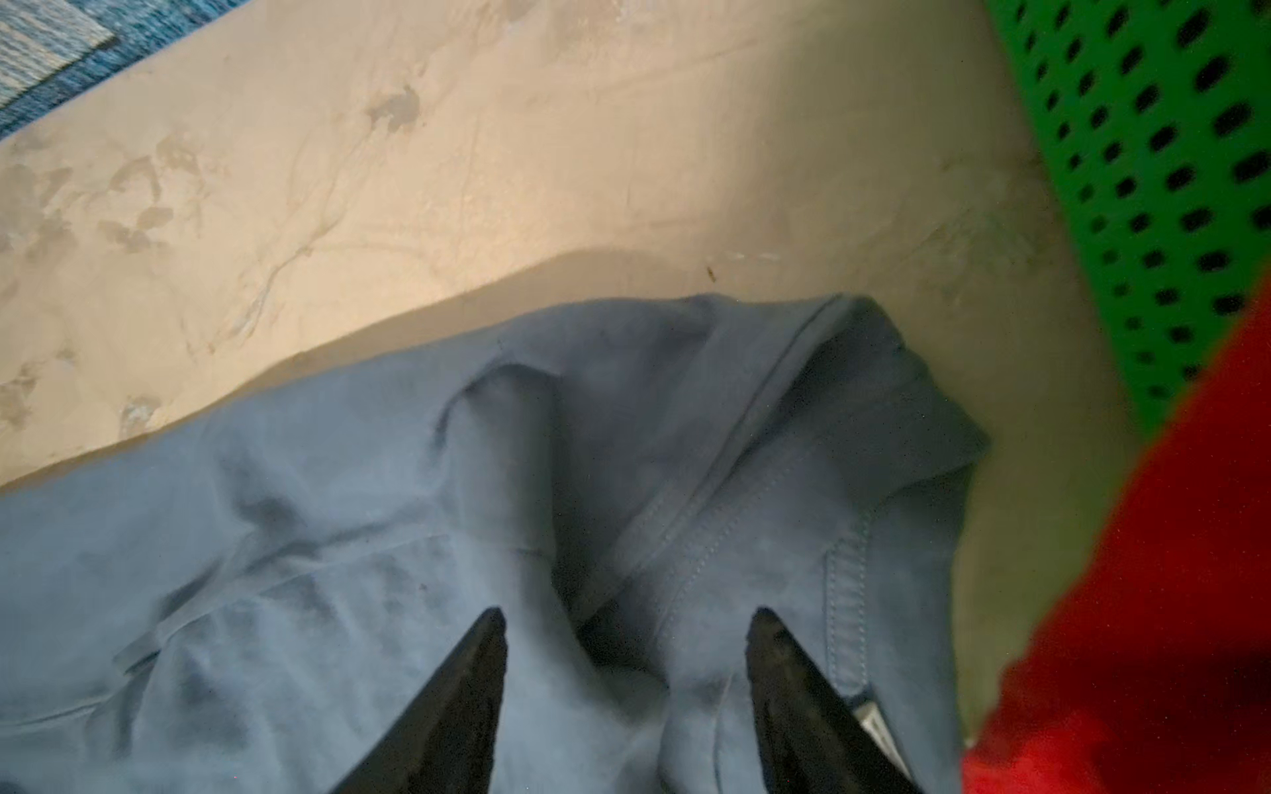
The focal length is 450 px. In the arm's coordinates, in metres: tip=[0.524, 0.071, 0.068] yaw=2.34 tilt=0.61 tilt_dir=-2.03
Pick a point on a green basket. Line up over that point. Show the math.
Green basket: at (1156, 173)
Spot straight below the gripper: (653, 588)
Offset right in the image ≈ 0.102 m
Offset up in the image ≈ 0.088 m
Image right, in the arm's axes = (cos(yaw), sin(yaw)) = (cos(2.34), sin(2.34)) = (-0.696, 0.718)
Image up, in the arm's axes = (-sin(yaw), cos(yaw)) = (-0.718, -0.696)
Move = offset right × image right + offset up × image up = 0.102 × (-0.696, 0.718) + 0.088 × (-0.718, -0.696) = (-0.134, 0.012) m
Target = tip + move = (0.524, 0.071) + (-0.134, 0.012) = (0.390, 0.083) m
Distance to move = √((-0.134)² + 0.012²) = 0.135 m
Lined up before moving (within 0.02 m)? 0.135 ≥ 0.02, so no
